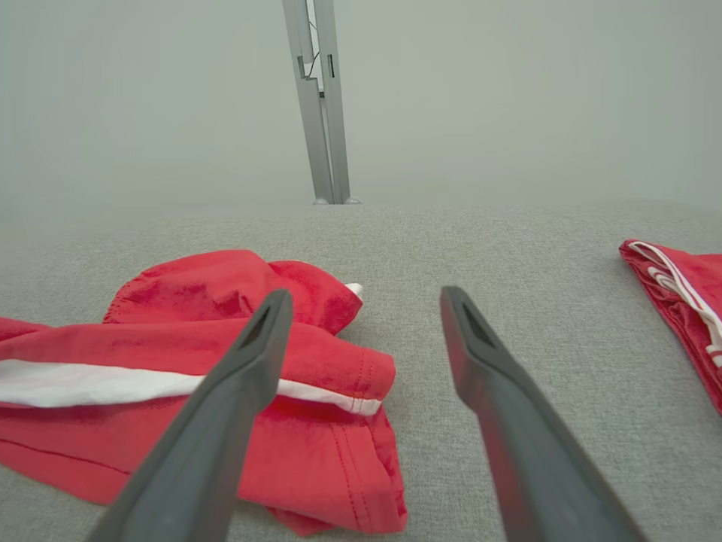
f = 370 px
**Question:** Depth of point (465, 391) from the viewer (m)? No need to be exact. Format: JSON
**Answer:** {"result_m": 0.09}

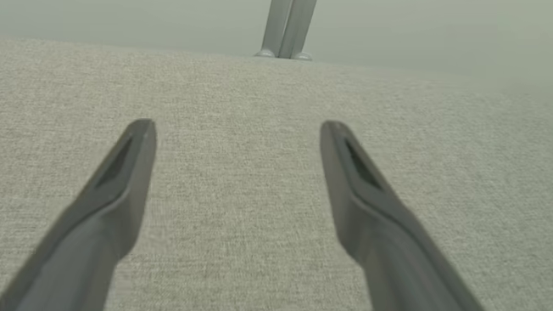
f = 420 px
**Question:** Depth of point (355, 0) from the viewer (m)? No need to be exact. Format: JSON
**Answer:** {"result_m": 0.69}

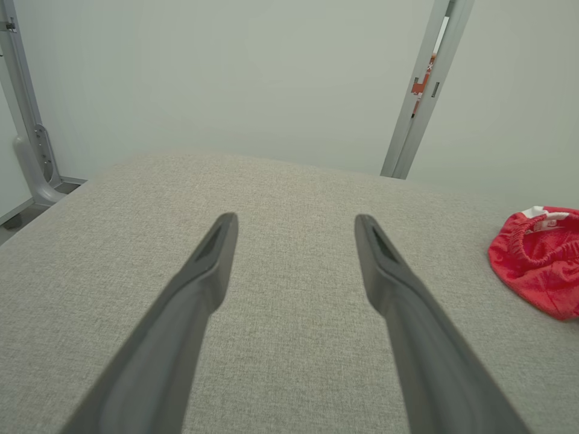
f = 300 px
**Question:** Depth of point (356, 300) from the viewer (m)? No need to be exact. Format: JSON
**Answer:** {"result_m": 0.26}

